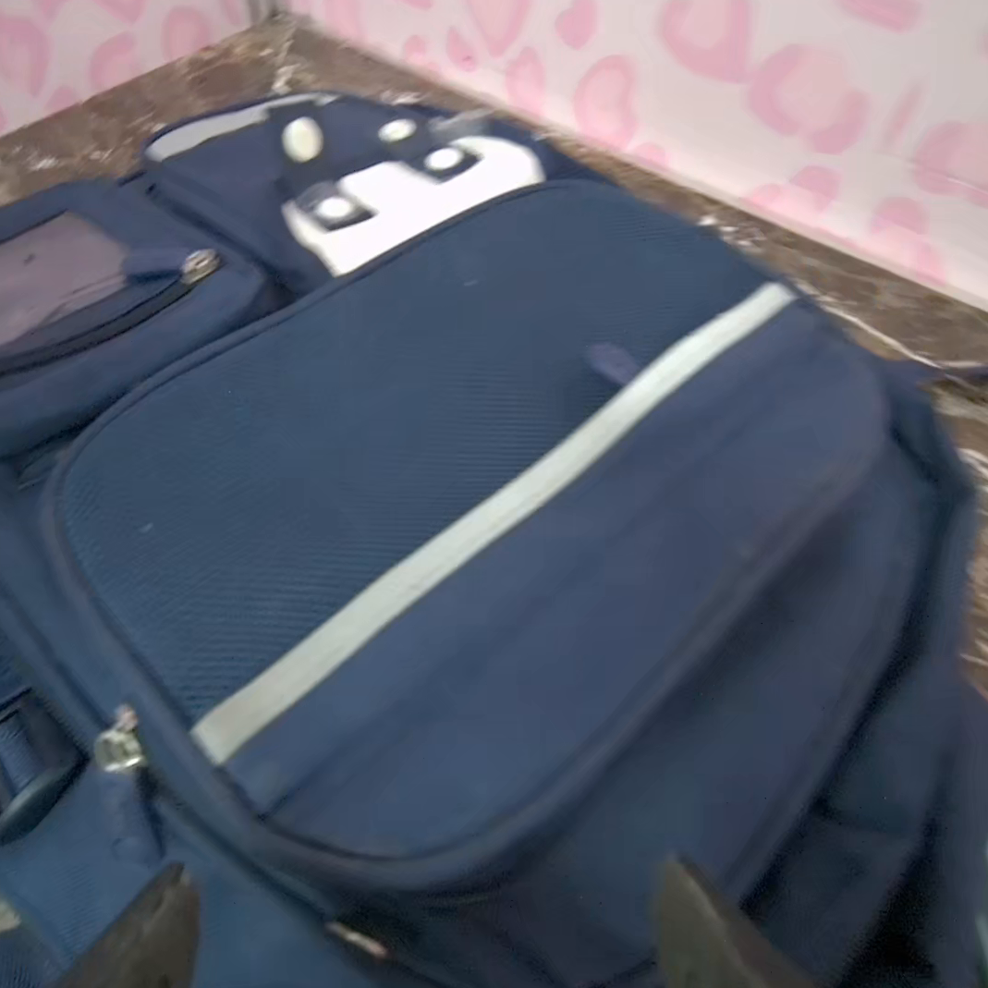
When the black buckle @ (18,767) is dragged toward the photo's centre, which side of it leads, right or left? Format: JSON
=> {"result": "right"}
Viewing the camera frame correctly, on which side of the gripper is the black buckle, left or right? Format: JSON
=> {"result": "left"}
